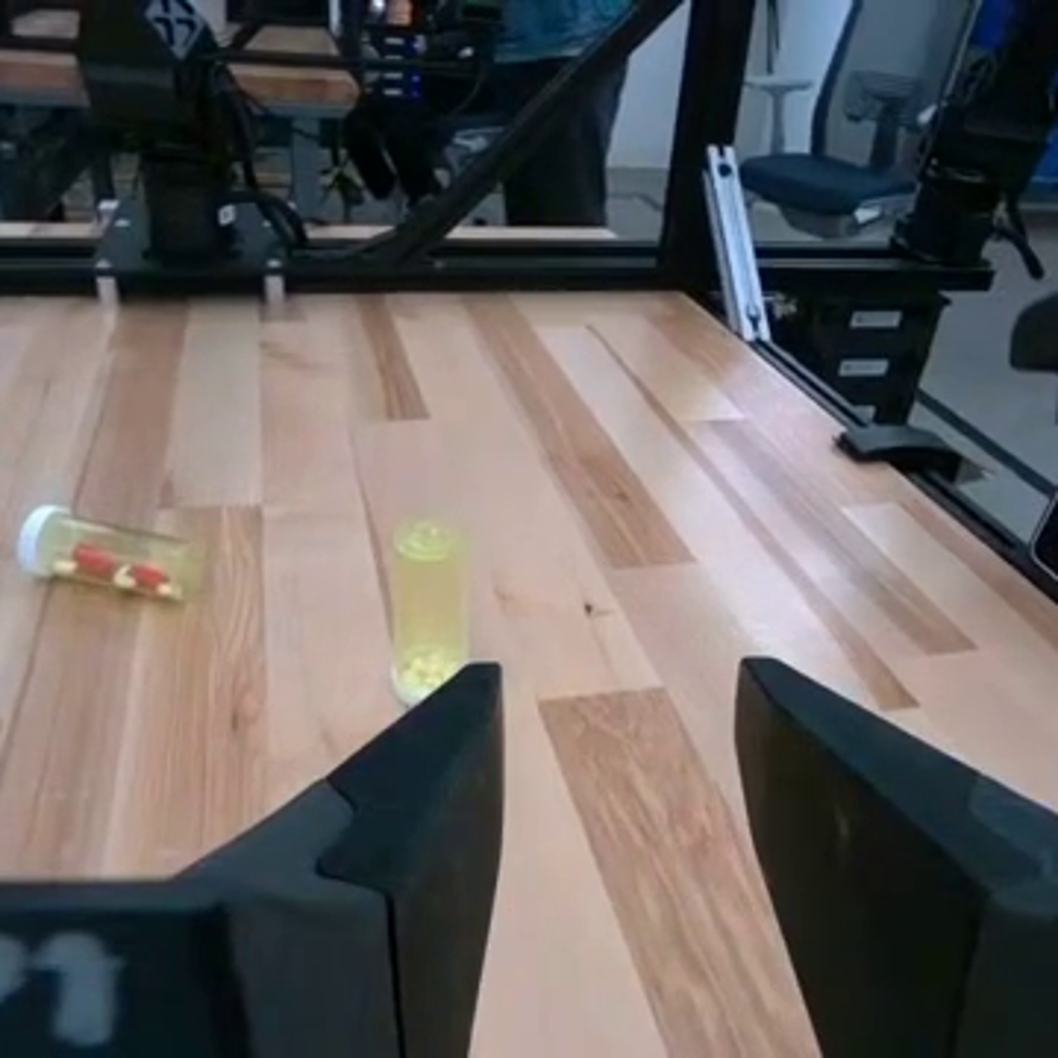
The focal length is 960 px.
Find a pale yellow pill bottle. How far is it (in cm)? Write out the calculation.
Location: (430, 548)
Edges: (393, 613), (466, 611)
Apparent size = sqrt((466 - 393)^2 + (613 - 611)^2) = 73 px
Physical size ≈ 2.3 cm
Distance = focal length * physical size / apparent size = 960 * 2.3 / 73 = 30.2 cm
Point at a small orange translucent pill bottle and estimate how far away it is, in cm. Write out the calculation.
Location: (130, 559)
Edges: (22, 534), (196, 578)
Apparent size = sqrt((196 - 22)^2 + (578 - 534)^2) = 179 px
Physical size ≈ 6.4 cm
Distance = focal length * physical size / apparent size = 960 * 6.4 / 179 = 34.3 cm
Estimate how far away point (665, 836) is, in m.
0.28
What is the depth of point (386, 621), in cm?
35.2
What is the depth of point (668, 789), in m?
0.29
